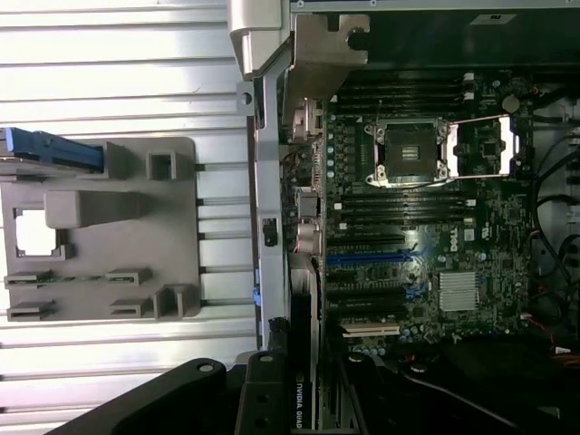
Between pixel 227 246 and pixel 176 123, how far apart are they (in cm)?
15.3

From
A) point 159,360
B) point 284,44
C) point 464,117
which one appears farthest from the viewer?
point 159,360

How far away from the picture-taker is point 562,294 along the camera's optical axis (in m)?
0.398

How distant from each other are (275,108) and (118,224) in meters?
0.254

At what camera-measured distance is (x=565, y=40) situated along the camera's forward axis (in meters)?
0.324

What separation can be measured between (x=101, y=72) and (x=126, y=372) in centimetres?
35.3

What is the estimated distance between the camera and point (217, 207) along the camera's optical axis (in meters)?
0.416

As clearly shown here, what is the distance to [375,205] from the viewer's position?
1.310 feet

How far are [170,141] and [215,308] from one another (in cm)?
20.1

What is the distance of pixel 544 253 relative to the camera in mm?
408

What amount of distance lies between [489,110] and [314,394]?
38.9cm

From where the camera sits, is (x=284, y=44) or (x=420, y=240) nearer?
(x=284, y=44)

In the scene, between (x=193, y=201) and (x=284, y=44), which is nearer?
(x=284, y=44)

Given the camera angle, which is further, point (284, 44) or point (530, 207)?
point (530, 207)

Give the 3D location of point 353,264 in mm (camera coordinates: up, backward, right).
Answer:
(-48, -405, 73)

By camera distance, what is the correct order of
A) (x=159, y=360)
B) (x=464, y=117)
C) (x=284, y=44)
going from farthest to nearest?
(x=159, y=360)
(x=464, y=117)
(x=284, y=44)

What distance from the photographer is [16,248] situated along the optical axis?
39.3cm

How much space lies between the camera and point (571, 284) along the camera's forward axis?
15.17 inches

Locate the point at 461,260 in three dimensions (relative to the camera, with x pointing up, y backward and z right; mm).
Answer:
(-45, -408, 198)

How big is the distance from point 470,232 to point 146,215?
372 mm

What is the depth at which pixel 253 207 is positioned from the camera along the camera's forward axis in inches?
15.78

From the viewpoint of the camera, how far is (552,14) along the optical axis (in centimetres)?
26.4

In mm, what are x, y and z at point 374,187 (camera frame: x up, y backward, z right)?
(38, -398, 95)
